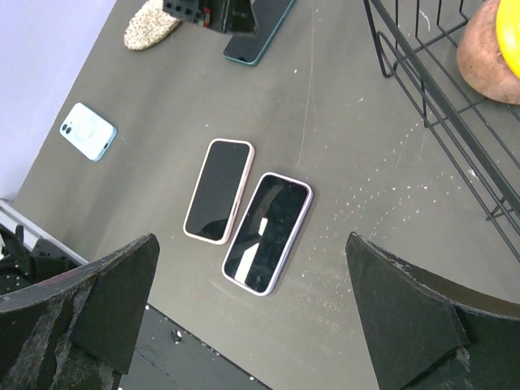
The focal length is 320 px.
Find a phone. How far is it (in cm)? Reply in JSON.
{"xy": [257, 255], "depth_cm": 40.7}
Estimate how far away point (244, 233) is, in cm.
42.2
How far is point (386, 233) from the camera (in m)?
0.36
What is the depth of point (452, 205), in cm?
34.2
